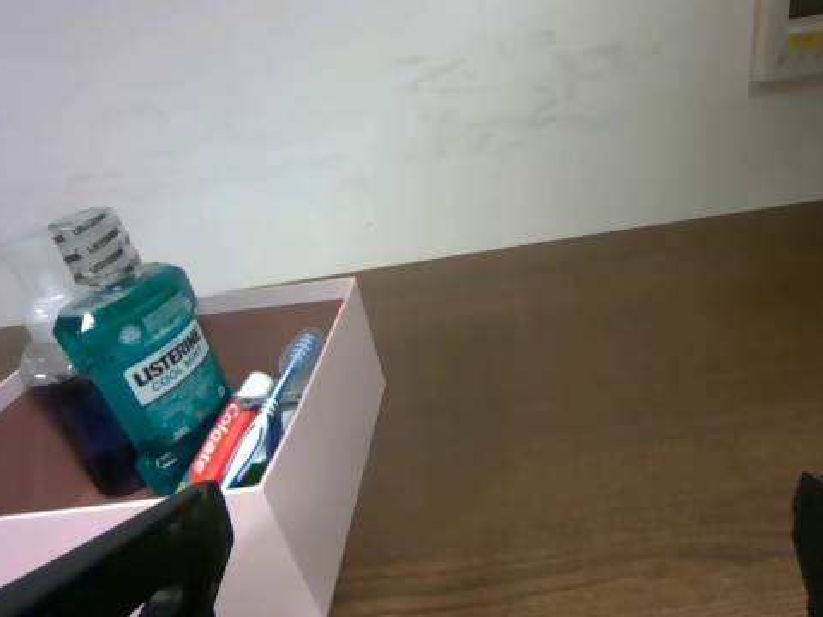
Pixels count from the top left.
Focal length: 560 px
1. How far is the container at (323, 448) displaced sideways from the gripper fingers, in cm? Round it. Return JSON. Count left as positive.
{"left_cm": 9}
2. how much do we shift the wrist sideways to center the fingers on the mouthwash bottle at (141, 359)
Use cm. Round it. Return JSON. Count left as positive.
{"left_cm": 20}
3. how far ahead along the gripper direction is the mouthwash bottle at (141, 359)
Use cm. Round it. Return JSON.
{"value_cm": 20}
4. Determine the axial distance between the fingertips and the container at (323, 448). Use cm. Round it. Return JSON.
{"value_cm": 16}
